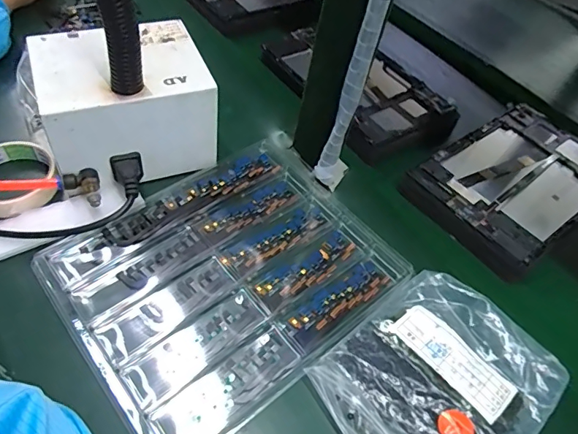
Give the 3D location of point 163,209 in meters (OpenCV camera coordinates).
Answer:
(-0.125, -0.007, 0.430)

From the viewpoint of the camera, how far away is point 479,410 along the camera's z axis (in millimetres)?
344

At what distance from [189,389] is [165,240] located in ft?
0.462

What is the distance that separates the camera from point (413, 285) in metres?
0.413

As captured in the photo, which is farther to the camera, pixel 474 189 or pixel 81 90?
pixel 474 189

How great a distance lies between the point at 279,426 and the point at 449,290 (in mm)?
189

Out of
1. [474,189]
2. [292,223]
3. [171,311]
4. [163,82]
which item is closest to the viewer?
[171,311]

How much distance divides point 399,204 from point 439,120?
146mm

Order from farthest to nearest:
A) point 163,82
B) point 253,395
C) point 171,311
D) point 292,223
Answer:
1. point 292,223
2. point 163,82
3. point 171,311
4. point 253,395

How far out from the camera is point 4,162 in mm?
453

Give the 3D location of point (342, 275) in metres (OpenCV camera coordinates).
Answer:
(0.049, 0.055, 0.417)

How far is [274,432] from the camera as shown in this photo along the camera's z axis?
1.076 feet

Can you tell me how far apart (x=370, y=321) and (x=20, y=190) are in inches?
13.37

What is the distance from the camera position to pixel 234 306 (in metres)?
0.376

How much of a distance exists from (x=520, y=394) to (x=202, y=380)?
0.249 meters

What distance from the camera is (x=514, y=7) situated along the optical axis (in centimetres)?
126.1

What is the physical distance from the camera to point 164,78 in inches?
16.01

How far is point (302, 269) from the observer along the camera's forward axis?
1.358 ft

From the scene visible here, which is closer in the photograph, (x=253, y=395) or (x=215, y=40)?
(x=253, y=395)

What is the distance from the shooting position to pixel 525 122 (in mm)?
597

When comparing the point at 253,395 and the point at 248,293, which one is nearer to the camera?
the point at 253,395

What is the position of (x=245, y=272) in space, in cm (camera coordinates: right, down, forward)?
(-3.9, 5.1, 39.7)

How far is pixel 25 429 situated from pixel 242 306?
0.593ft
